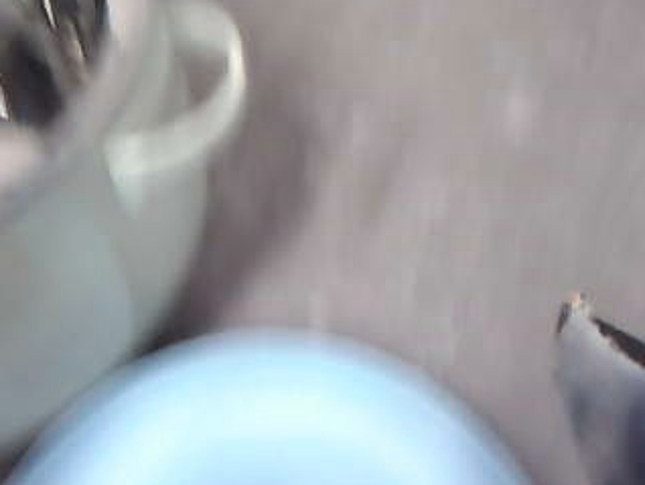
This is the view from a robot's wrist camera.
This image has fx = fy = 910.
**Question:** What's the distance to point (518,408) from the camera position?
a: 36 centimetres
b: 68 centimetres
**Answer:** a

**Question:** i need the depth for point (299,195)
a: 94 centimetres
b: 43 centimetres
**Answer:** b

**Question:** How far is point (637,311) to point (518,408)?
a: 7 centimetres
b: 4 centimetres
**Answer:** a

**Question:** Which one is closer to the lens, point (637,311) or point (19,214), in this image?
a: point (19,214)
b: point (637,311)
**Answer:** a

**Question:** how far apart point (106,299) and point (370,230)
a: 9 centimetres
b: 14 centimetres
**Answer:** b

**Question:** From this vantage point, how far off is point (134,394)?
a: 35 centimetres
b: 61 centimetres
**Answer:** a

**Question:** What's the depth to point (106,299)?
a: 53 centimetres
b: 86 centimetres
c: 32 centimetres
d: 141 centimetres
**Answer:** c

